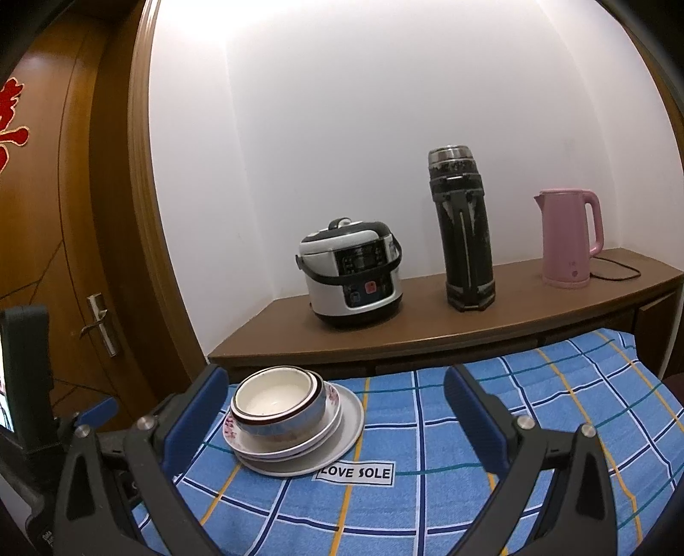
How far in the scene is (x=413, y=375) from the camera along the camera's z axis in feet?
1.362

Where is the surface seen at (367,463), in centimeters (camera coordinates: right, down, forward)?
(4.1, 20.7, 26.7)

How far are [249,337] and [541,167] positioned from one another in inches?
41.64

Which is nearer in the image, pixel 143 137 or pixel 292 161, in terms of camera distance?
pixel 143 137

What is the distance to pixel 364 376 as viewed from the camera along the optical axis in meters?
0.484

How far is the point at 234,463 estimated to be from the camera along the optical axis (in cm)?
29.6

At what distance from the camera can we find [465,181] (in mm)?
413

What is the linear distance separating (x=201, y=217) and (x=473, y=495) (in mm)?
758

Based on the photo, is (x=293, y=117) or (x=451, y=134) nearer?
(x=451, y=134)

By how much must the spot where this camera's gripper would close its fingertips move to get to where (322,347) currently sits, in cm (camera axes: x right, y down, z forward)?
(-2.2, 7.0, 36.7)

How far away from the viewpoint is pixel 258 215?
2.815 ft

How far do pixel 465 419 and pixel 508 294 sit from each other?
55.8cm

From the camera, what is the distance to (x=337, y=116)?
70.5cm

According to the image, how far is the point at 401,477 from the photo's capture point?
237mm

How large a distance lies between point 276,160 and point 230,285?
0.446 meters

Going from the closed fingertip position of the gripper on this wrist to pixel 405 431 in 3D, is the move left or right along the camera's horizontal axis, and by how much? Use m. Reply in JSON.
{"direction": "right", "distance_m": 0.094}

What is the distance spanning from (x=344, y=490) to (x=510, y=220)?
33.54 inches

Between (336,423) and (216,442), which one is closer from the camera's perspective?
(336,423)

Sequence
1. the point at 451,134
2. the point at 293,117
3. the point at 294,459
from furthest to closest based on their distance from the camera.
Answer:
the point at 293,117, the point at 451,134, the point at 294,459

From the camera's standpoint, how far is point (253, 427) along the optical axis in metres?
0.260

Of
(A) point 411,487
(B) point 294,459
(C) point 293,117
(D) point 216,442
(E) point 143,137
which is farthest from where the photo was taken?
(C) point 293,117

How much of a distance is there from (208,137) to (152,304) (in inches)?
20.23

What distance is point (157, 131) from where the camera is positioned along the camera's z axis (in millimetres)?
423

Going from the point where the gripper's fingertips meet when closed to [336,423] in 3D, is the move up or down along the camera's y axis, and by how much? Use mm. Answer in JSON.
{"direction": "down", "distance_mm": 131}

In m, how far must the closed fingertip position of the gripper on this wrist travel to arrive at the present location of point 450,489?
0.225

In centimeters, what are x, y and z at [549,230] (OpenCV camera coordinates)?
(51.7, -14.9, 45.8)

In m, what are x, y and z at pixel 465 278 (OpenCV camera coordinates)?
(0.259, -0.028, 0.469)
